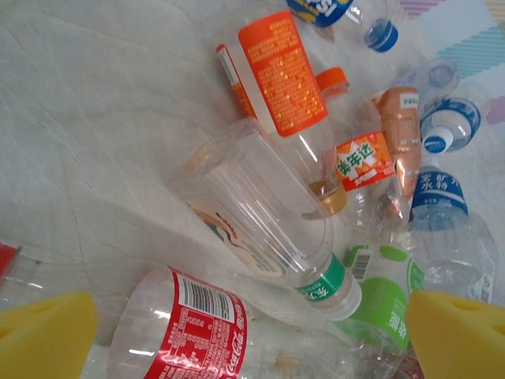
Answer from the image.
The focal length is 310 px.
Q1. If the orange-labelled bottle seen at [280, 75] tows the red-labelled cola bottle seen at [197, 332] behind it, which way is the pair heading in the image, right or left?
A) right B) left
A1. A)

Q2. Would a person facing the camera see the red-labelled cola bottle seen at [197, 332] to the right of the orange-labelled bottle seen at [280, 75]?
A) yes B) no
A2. A)

